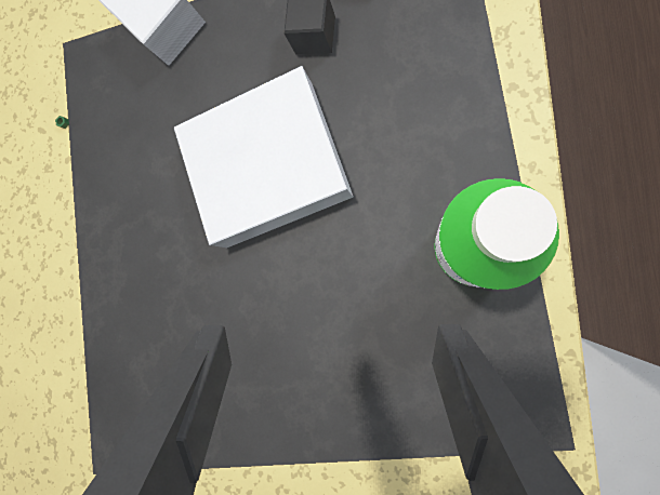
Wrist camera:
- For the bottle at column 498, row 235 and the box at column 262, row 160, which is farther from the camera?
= box
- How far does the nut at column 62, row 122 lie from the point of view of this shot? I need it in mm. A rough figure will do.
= 356
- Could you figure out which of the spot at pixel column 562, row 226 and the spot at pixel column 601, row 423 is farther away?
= spot at pixel column 601, row 423
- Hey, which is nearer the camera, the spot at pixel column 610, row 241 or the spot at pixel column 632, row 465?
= spot at pixel column 610, row 241
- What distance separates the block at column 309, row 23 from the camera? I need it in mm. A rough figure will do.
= 275
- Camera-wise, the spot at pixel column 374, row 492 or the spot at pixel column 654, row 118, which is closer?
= spot at pixel column 374, row 492
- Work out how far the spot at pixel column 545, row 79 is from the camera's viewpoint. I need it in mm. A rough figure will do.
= 265
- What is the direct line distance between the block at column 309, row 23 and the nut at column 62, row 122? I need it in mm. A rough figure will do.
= 249
